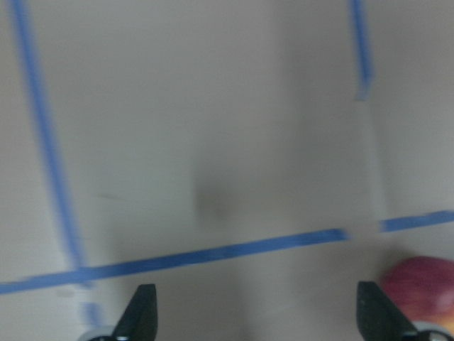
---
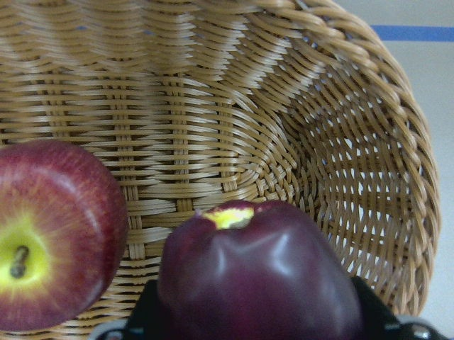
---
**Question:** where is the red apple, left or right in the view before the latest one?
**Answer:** right

